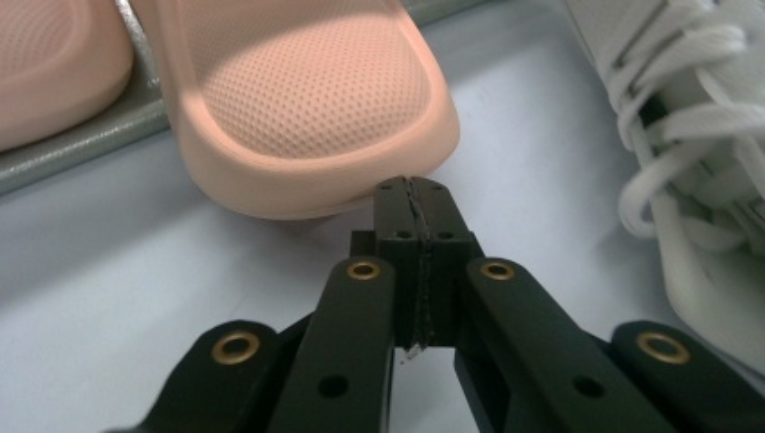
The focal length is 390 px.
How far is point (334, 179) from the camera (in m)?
0.11
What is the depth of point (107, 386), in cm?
11.0
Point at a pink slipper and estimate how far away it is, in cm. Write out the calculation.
Position in the image: (307, 100)
Opposite edges: (168, 110), (453, 110)
Apparent span = 453 - 168 = 285 px
Real span ≈ 8.6 cm
Depth = focal length · real span / apparent span = 390 · 8.6 / 285 = 11.8 cm
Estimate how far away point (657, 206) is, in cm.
12.5
